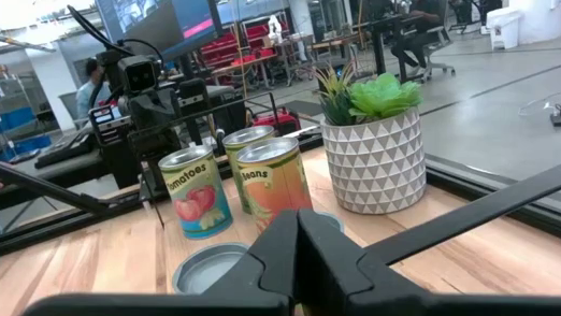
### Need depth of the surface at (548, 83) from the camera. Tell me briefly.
The depth is 3.05 metres.

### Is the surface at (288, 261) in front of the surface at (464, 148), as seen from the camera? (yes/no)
Yes

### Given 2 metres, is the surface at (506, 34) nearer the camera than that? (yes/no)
No

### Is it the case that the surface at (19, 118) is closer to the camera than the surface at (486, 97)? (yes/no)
No

